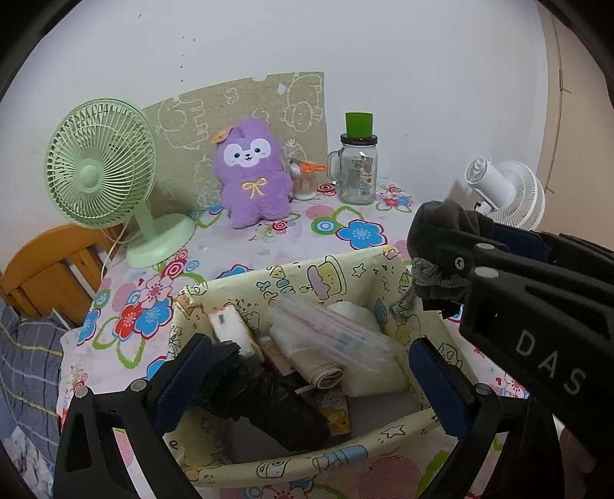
| the spot at (406, 173) depth from viewpoint (mm) | 602 |
| the spot at (378, 131) range from camera (mm) | 506 |
| the spot at (378, 131) → the spot at (434, 88) length (mm) | 229 |
| depth diff the spot at (434, 88) - the spot at (240, 400) (mm) | 308 |
| the spot at (165, 214) z distance from camera (mm) | 501 |
| the spot at (398, 73) distance to camera (mm) | 404 |
| distance from camera to the spot at (344, 248) (mm) | 367 |
